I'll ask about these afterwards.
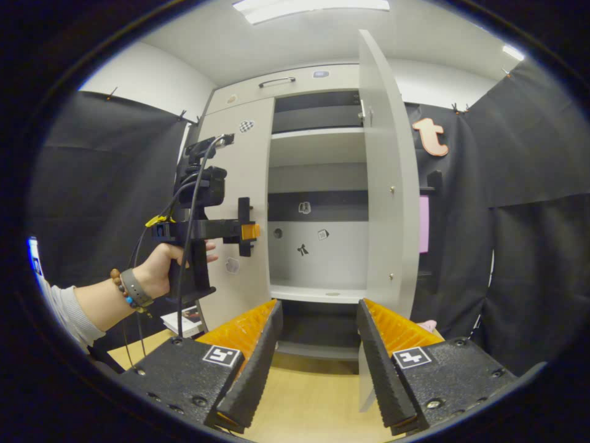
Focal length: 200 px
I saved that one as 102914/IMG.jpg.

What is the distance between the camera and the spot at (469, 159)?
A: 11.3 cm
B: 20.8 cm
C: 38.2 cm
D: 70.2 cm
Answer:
D
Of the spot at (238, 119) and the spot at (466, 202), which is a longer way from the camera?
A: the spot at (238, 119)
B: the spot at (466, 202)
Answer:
B
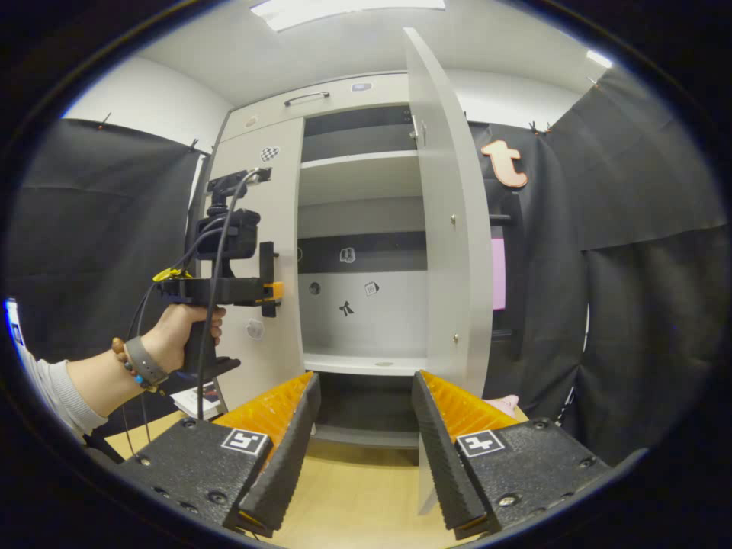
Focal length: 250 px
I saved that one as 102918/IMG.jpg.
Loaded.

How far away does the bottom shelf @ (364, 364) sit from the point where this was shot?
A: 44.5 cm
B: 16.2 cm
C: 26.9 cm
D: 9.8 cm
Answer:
A
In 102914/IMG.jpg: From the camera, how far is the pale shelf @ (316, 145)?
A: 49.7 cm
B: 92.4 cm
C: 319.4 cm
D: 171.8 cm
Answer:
A
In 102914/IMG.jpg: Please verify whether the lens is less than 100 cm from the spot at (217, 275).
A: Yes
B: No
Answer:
A
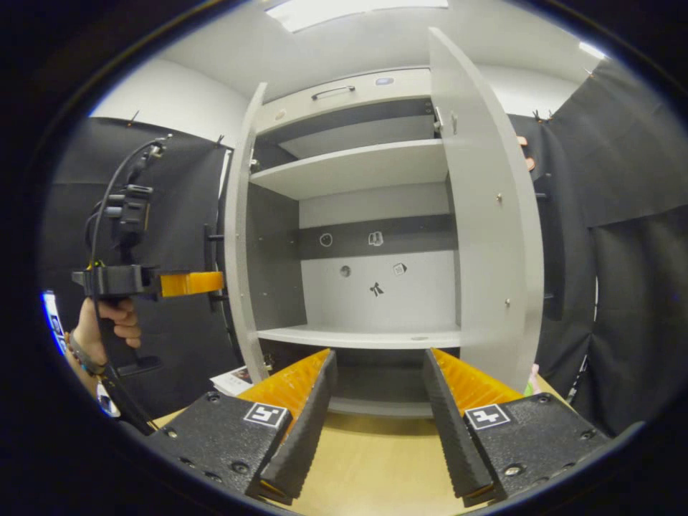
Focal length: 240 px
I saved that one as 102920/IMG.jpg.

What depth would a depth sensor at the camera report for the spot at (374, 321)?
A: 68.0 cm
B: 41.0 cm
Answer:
A
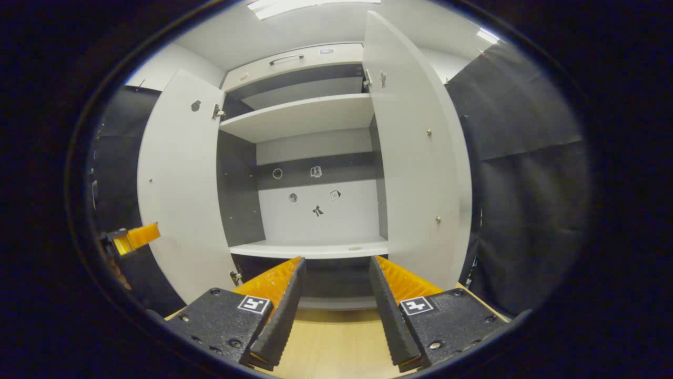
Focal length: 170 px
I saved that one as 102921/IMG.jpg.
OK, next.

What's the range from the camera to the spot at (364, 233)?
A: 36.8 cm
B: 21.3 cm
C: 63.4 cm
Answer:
C
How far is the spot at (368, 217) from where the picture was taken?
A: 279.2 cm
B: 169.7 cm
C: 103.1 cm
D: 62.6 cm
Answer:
D
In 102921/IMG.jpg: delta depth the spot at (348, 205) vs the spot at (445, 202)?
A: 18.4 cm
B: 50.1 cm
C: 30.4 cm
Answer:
B
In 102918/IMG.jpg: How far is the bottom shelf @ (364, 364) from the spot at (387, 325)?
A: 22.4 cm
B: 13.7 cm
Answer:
A
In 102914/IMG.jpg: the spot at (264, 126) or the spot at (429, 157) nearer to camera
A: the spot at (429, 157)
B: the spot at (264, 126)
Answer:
B
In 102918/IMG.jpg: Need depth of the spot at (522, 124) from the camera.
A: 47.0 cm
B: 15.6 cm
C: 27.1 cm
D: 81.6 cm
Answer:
D
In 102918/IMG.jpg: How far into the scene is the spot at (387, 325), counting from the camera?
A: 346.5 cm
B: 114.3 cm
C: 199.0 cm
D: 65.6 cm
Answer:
D
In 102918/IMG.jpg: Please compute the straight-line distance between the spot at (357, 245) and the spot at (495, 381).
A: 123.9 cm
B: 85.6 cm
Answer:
B
